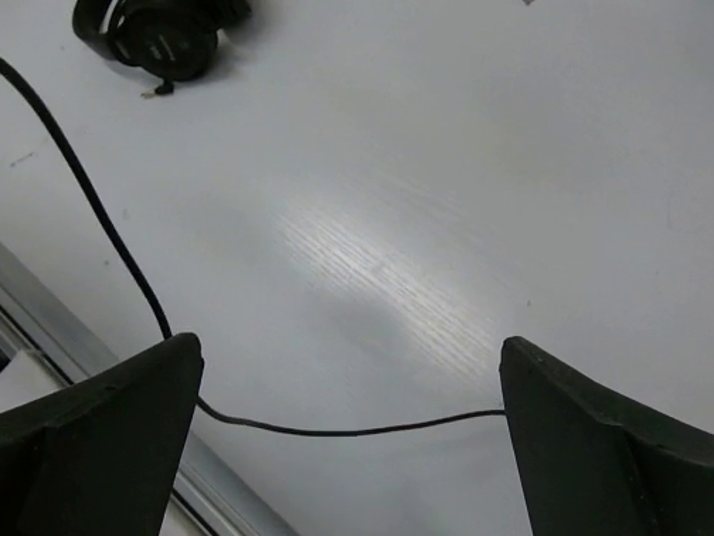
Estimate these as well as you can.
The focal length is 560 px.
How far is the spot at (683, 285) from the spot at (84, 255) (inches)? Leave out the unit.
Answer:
16.3
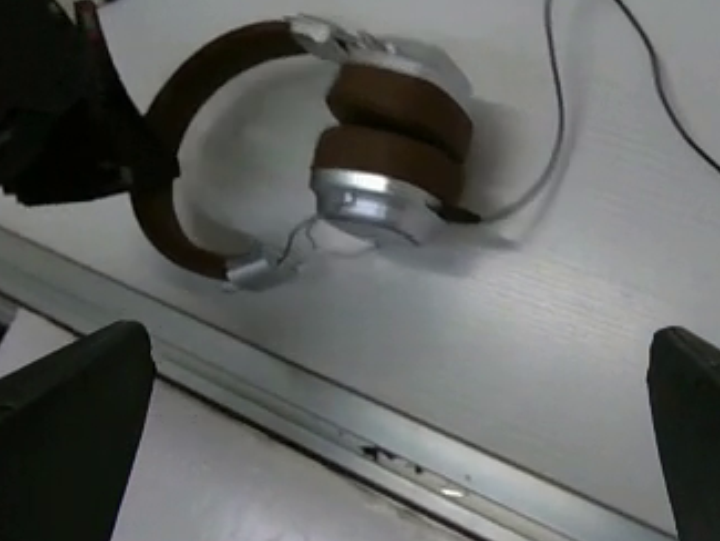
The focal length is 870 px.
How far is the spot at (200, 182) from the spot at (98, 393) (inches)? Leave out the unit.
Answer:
17.1
